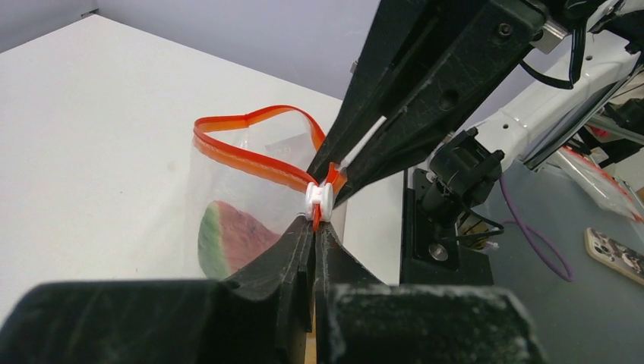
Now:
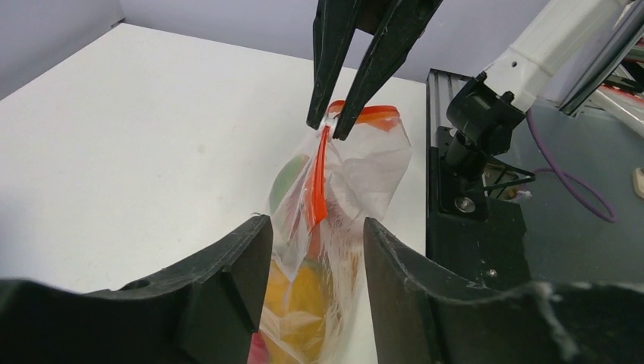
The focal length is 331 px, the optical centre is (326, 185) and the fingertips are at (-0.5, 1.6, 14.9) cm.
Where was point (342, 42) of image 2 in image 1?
[360, 109]
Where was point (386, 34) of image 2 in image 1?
[405, 114]
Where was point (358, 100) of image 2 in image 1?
[359, 171]
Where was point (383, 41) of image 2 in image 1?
[399, 119]
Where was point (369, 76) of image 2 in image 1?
[377, 149]
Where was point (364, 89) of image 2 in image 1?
[367, 161]
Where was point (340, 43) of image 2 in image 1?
[358, 110]
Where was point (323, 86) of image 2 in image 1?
[329, 146]
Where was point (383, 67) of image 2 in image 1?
[393, 144]
